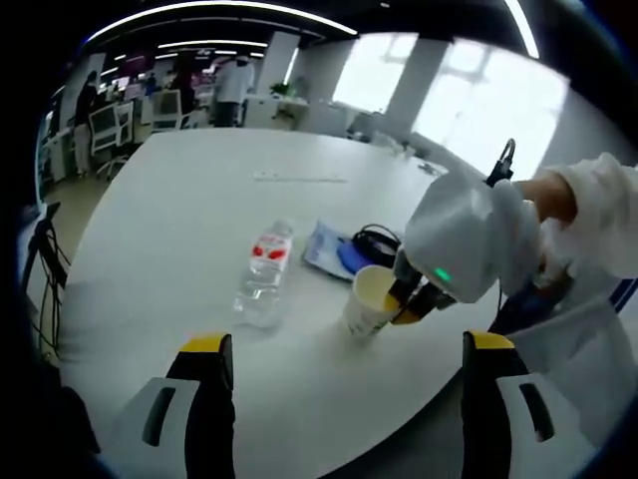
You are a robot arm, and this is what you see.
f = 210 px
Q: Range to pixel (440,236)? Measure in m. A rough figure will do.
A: 0.11 meters
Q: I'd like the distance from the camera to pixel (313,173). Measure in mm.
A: 628 millimeters
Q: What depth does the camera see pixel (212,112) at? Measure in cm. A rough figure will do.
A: 203 centimeters
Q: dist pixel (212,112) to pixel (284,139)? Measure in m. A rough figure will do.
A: 2.26 meters
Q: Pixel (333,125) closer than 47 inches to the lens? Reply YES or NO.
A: NO
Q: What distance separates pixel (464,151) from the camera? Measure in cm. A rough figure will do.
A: 209 centimeters
